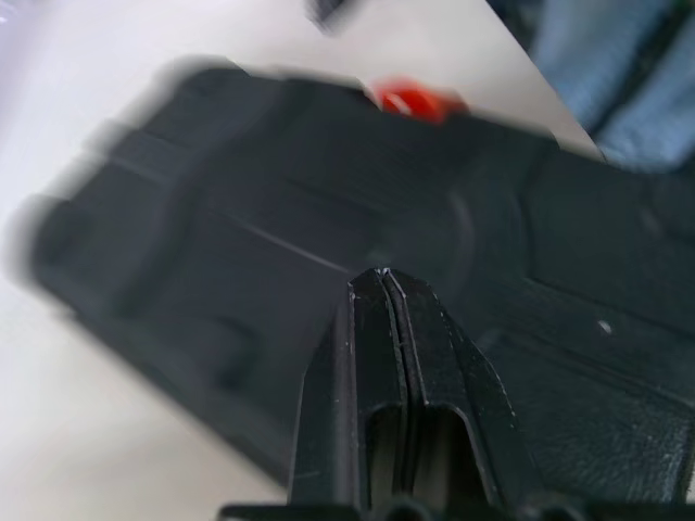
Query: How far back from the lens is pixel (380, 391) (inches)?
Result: 2.3 in
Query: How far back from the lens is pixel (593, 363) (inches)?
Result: 4.5 in
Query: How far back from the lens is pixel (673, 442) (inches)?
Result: 4.0 in
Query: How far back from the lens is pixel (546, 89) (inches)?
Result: 10.9 in
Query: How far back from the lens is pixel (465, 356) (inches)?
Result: 2.6 in
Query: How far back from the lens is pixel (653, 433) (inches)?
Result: 4.0 in
